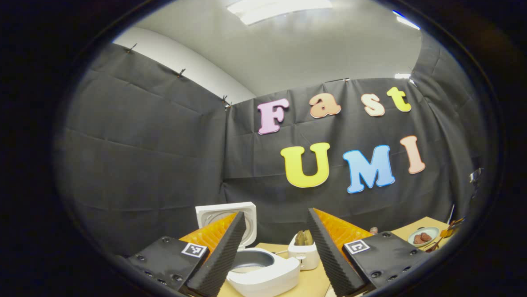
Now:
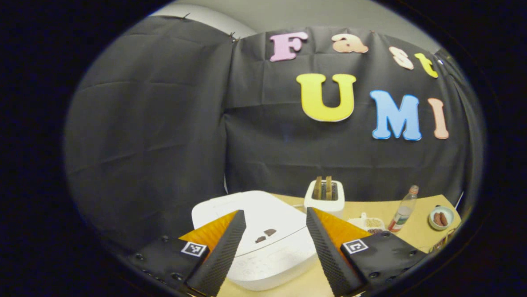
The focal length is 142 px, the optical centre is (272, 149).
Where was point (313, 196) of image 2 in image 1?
[295, 244]
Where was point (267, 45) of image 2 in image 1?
[255, 115]
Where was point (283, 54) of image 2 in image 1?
[268, 126]
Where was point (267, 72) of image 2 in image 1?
[256, 146]
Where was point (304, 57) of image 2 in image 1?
[286, 128]
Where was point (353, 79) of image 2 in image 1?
[327, 146]
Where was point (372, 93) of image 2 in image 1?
[344, 155]
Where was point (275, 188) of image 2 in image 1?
[271, 241]
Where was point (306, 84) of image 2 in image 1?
[288, 157]
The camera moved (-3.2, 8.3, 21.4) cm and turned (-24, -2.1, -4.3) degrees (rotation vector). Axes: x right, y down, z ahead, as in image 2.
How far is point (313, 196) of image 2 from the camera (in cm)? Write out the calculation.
Same point in image 1: (295, 244)
Lens distortion: too large to triangulate
Estimated depth ≈ 47.1 cm
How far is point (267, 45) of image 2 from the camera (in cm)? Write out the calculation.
Same point in image 1: (255, 115)
Lens distortion: too large to triangulate
Estimated depth ≈ 81.8 cm
